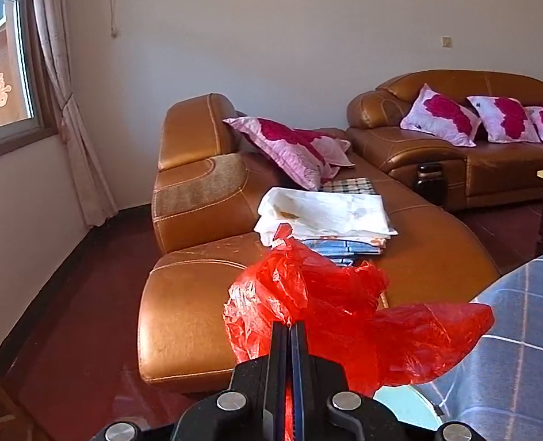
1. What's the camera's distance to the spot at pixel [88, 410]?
100.9cm
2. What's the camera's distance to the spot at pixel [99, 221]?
238.2cm
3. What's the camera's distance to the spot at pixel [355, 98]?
247.9cm
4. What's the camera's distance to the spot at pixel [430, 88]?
223.3cm
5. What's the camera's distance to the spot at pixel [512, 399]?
21.9cm
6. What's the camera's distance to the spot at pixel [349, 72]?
247.3cm
